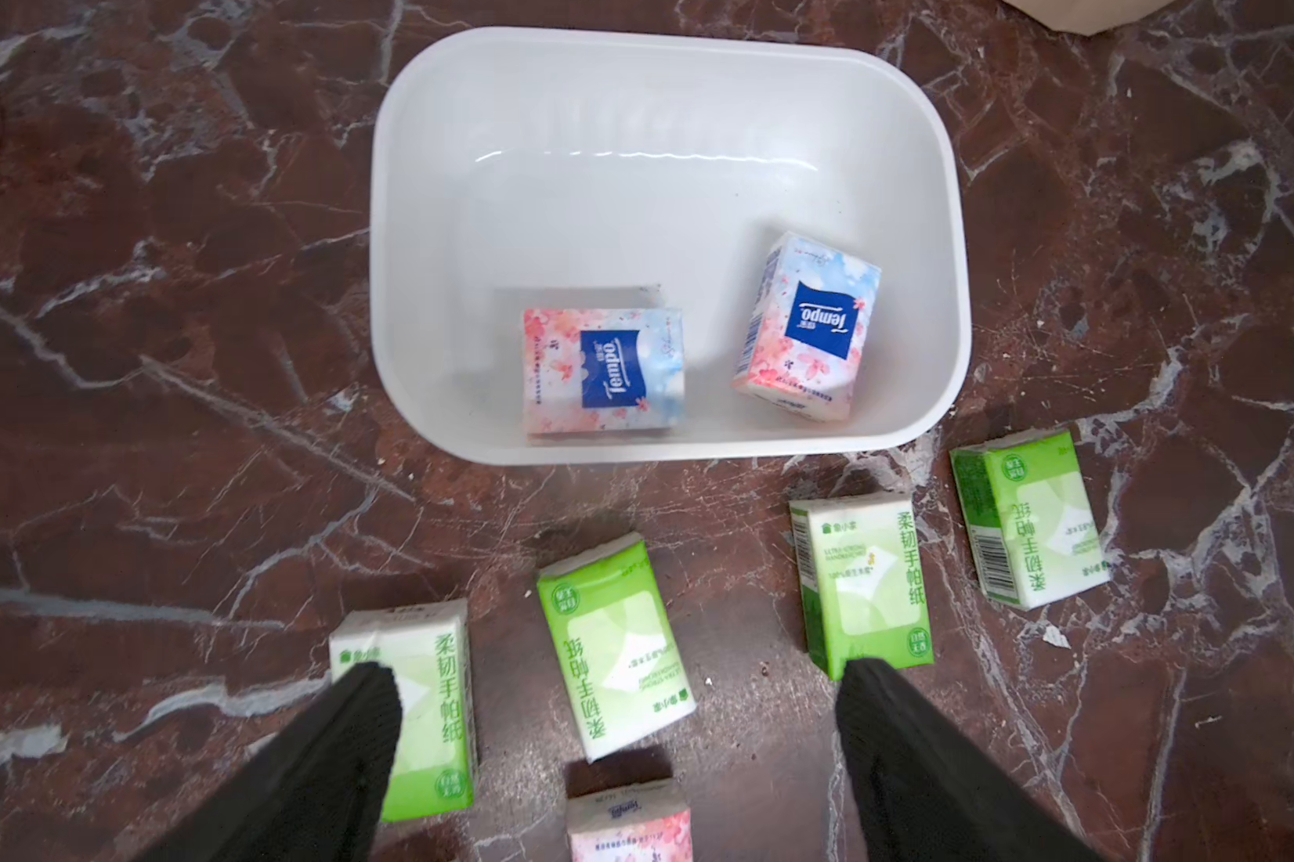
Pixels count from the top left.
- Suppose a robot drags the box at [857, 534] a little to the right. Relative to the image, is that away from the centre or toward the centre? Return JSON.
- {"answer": "away from the centre"}
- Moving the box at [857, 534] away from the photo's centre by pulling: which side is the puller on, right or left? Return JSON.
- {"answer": "right"}
